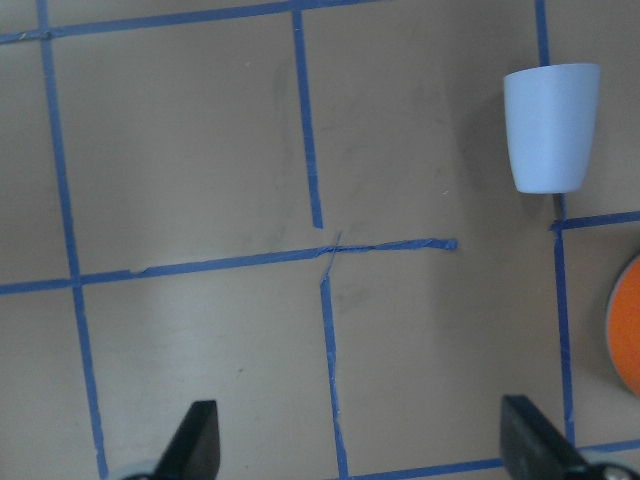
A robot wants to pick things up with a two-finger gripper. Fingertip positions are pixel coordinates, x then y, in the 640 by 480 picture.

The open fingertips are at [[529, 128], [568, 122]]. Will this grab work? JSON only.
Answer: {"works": false, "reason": "too_narrow"}

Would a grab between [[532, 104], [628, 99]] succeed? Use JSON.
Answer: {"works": false, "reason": "finger_hits_object"}

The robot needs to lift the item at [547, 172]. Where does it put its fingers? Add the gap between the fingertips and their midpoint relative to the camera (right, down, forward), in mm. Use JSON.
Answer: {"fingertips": [[500, 128], [597, 121]], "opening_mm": 89, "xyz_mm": [208, -106, 422]}

